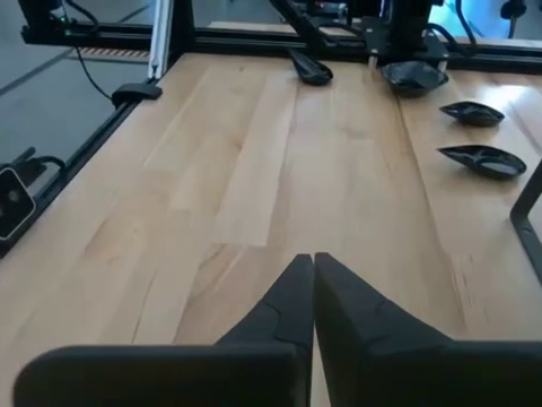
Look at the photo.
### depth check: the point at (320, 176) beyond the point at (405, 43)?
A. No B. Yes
A

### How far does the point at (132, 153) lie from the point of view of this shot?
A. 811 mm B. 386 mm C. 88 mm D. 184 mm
B

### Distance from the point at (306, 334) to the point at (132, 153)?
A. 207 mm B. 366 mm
B

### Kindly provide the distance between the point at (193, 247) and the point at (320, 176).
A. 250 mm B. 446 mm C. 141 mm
C

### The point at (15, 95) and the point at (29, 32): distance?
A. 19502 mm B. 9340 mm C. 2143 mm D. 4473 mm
C

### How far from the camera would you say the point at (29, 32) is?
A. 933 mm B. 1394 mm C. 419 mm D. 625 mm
D

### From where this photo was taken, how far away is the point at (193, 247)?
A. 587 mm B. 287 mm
B

